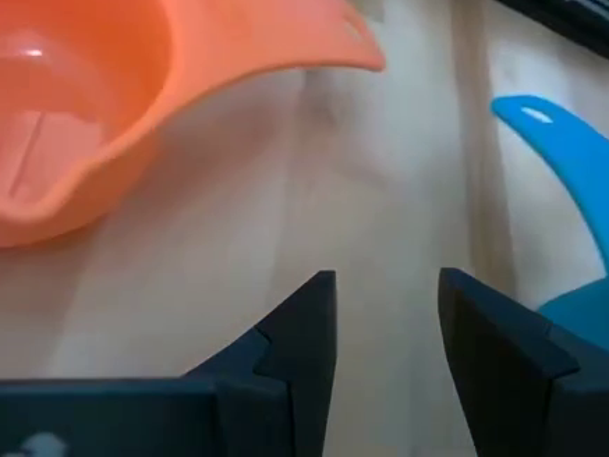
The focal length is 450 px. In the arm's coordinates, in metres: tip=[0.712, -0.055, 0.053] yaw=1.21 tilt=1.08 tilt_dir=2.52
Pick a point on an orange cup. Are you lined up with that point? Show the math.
Orange cup: pixel (22, 95)
Spot straight below the gripper: (346, 326)
Gap right in the image ≈ -0.095 m
Gap up in the image ≈ 0.039 m
Image right, in the arm's axes = (cos(yaw), sin(yaw)) = (cos(1.21), sin(1.21)) = (0.353, 0.936)
Image up, in the arm's axes = (-sin(yaw), cos(yaw)) = (-0.936, 0.353)
Move = gap right * image right + gap up * image up = -0.095 * (0.353, 0.936) + 0.039 * (-0.936, 0.353) = (-0.070, -0.075) m
New position = tip + move = (0.712, -0.055) + (-0.070, -0.075) = (0.642, -0.130) m
Length of the move = sqrt((-0.070)^2 + (-0.075)^2) = 0.103 m
Lined up (within 0.02 m)? 0.103 >= 0.02, so no
